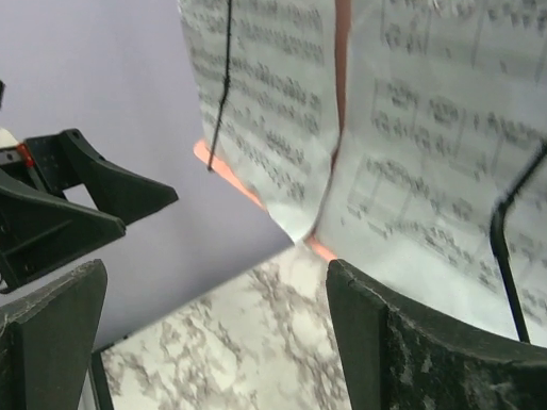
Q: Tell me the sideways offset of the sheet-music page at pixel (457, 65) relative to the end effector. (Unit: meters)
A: 0.094 meters right.
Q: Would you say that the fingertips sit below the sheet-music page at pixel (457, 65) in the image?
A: Yes.
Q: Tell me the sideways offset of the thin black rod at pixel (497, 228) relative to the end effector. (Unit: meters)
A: 0.114 meters right.
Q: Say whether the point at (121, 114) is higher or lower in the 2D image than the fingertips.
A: Higher.
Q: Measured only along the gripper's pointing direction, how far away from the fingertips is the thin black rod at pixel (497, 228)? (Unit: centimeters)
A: Approximately 2.2 centimeters.
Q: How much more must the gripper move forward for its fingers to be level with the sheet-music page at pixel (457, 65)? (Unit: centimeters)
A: Approximately 6.6 centimeters.
